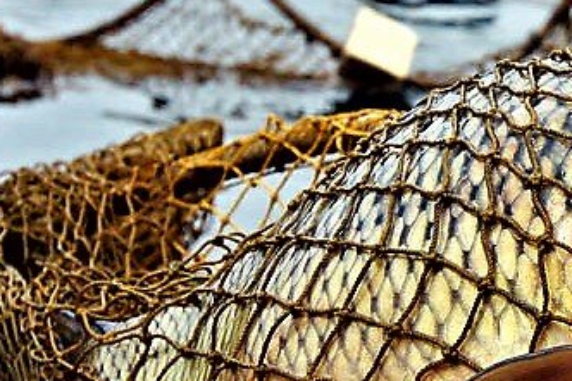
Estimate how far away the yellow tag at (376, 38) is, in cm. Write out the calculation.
Endpoints: (348, 30), (414, 58)
True size ~ 20.8 cm
Apparent size = sqrt((414 - 348)**2 + (58 - 30)**2) = 72 px
Focal length ~ 1500 px
Depth = focal length * true size / apparent size = 1500 * 20.8 / 72 = 433.3 cm
